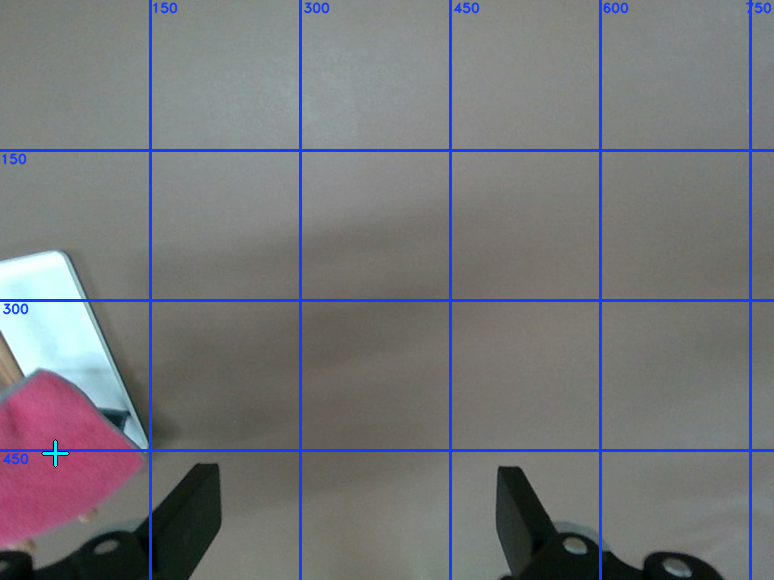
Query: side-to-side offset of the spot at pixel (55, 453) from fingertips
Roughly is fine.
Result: Left 27cm.
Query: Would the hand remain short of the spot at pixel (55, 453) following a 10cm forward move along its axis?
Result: Yes.
